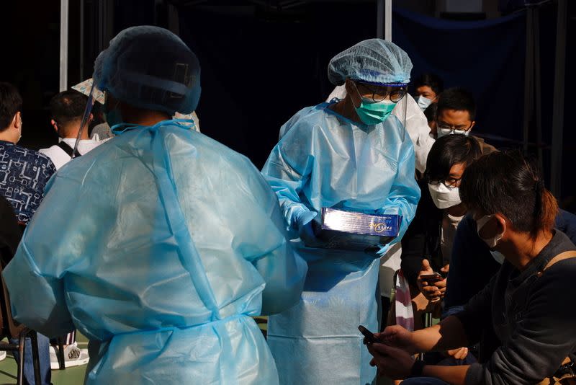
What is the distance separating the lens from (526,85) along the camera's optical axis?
6.80 meters

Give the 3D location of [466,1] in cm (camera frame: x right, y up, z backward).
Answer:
(210, 223, -963)

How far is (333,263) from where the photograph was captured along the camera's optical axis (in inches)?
117

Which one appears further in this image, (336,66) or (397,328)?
(336,66)

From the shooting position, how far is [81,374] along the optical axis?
4234 mm

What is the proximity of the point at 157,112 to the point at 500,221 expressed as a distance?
2.78ft

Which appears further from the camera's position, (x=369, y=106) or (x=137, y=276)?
(x=369, y=106)

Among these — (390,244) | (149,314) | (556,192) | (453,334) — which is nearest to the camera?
(149,314)

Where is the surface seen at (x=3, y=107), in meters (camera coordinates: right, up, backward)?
(-1.25, 0.37, -3.61)

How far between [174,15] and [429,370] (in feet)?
15.7

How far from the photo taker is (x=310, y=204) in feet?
9.76

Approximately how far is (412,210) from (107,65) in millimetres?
1469

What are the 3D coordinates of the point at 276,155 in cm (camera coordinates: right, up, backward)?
(-4, 14, -301)

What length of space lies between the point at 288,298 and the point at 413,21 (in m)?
4.95

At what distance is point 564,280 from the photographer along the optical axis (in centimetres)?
187

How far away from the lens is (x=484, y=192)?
76.5 inches

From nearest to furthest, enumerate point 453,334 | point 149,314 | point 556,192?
point 149,314
point 453,334
point 556,192

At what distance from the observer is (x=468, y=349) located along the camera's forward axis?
303cm

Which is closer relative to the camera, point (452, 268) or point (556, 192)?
point (452, 268)

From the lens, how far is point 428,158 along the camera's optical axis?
3355 mm

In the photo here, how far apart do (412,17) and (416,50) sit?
28 centimetres

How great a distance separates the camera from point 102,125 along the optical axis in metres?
5.08

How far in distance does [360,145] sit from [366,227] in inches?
17.6
